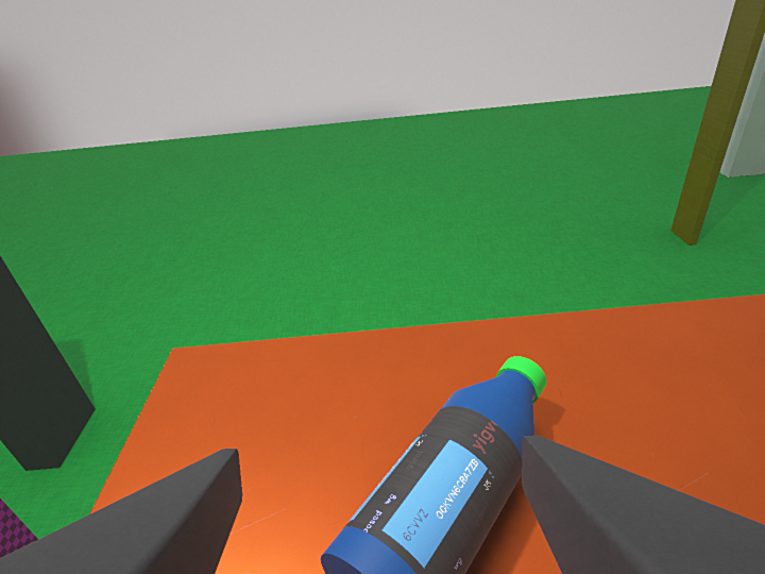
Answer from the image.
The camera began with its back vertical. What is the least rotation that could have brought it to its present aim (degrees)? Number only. 34
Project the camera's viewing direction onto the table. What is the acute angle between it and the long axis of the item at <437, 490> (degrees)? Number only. 41
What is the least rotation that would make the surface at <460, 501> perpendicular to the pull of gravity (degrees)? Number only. 36
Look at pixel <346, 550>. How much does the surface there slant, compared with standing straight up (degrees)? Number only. 65
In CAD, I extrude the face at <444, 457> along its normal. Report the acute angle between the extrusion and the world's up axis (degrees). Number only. 0
